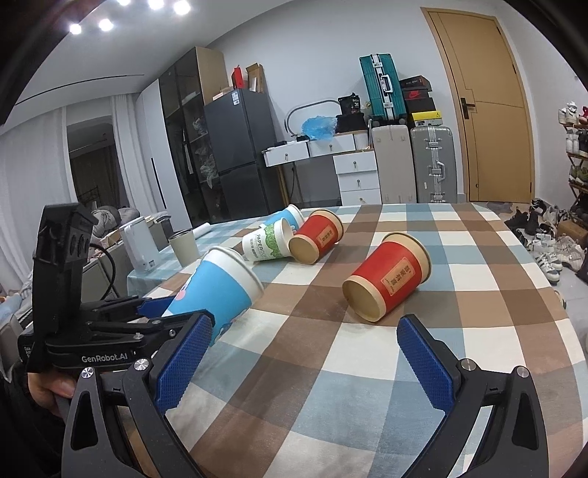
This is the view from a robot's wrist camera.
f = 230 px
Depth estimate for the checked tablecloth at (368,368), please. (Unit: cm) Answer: The distance from the camera to the checked tablecloth at (368,368) is 17.4 cm.
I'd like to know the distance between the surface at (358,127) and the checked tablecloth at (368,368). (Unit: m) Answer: The straight-line distance between the surface at (358,127) and the checked tablecloth at (368,368) is 1.844 m.
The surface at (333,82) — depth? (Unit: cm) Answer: In camera coordinates, the surface at (333,82) has a depth of 173.7 cm.
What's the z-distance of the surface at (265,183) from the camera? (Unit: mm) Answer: The surface at (265,183) appears at a camera distance of 2041 mm.
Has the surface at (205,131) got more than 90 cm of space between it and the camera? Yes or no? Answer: yes
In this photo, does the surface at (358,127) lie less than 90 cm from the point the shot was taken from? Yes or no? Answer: no
